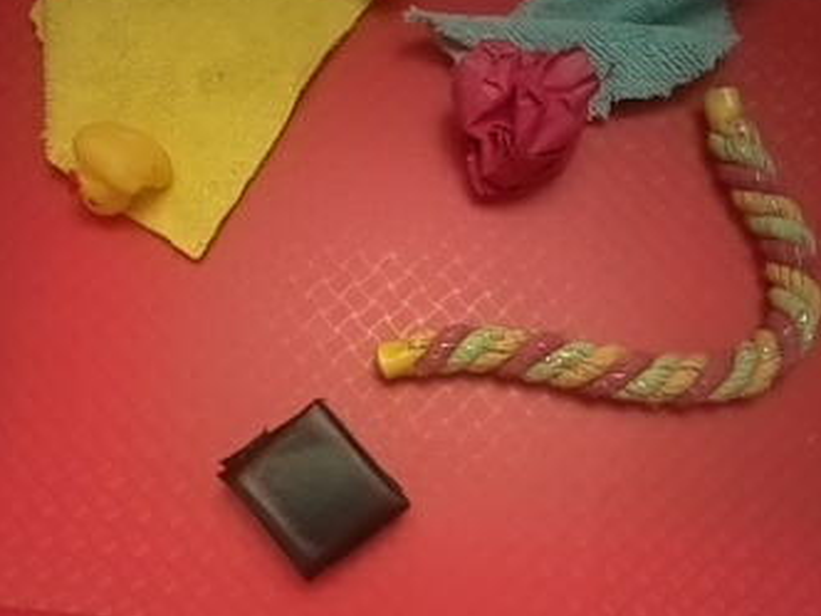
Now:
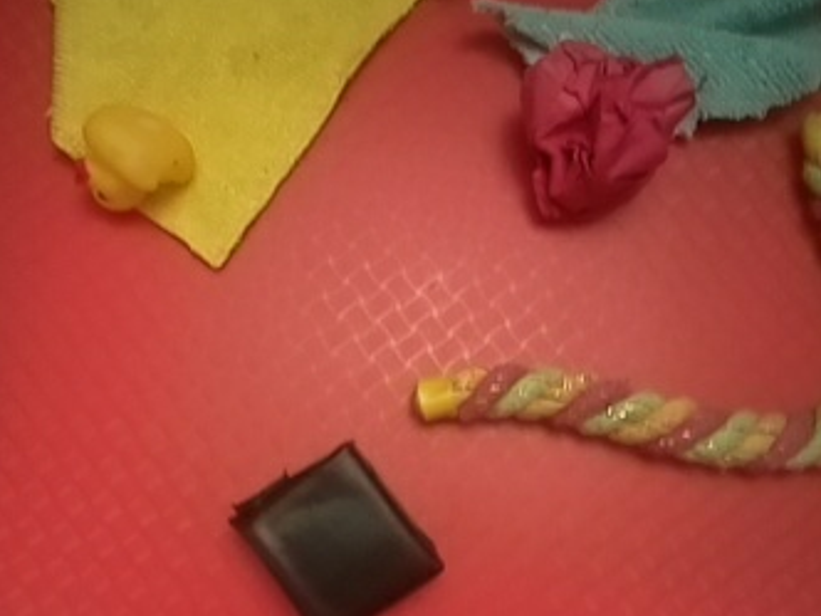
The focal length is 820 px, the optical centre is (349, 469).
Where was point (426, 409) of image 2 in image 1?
[386, 368]
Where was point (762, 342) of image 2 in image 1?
[684, 293]
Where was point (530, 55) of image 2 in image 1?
[457, 56]
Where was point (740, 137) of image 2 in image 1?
[652, 115]
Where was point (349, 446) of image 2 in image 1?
[320, 403]
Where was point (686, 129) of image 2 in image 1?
[601, 111]
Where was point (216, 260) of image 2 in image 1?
[195, 253]
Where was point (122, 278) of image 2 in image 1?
[113, 274]
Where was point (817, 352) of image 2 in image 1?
[734, 298]
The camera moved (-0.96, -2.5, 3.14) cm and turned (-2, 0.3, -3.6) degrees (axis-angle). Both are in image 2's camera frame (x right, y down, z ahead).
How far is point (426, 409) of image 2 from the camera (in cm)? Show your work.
In image 1: (386, 368)
Lens distortion: small
Corrected for the turn = (386, 368) rotated by (2, -0.3, 3.6) degrees = (389, 341)
Shift in y = 341 - 409 = -68 px
Pixels from centre = 341 - 469 = -128 px
Depth = (focal length × move down - pixels from centre × move ahead) / shift = (820 × (-2.5) - (-128) × 3.14) / (-68) = (-2050 - (-401.92)) / (-68) = -1648.08 / (-68) = 24.2 cm
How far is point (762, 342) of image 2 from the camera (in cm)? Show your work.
In image 1: (684, 293)
Lens distortion: too large to triangulate
Depth ≈ 25.6 cm
